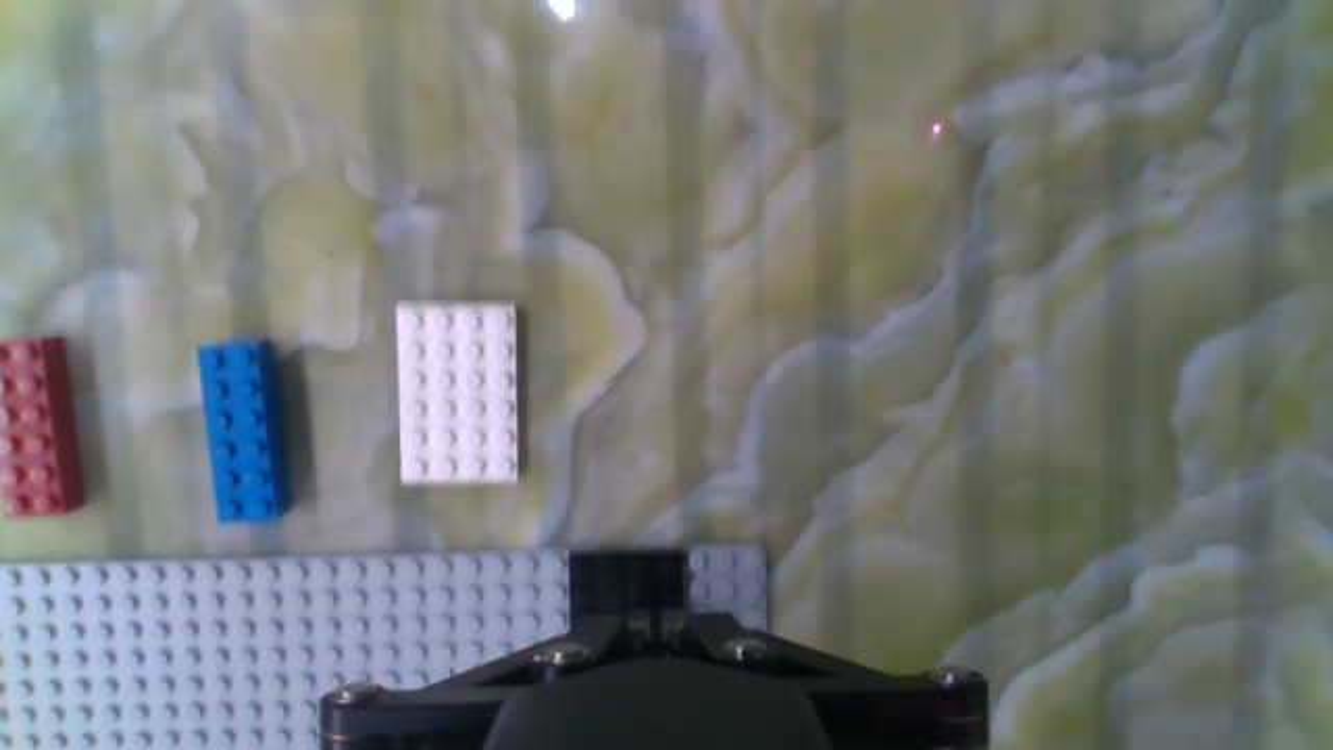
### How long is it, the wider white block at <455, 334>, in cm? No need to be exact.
5 cm.

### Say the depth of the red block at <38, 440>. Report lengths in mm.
249 mm.

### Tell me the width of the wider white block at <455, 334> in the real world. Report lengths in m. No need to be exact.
0.03 m.

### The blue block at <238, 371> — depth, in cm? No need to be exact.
25 cm.

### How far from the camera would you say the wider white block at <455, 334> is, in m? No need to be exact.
0.26 m.

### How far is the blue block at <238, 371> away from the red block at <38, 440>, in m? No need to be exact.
0.06 m.

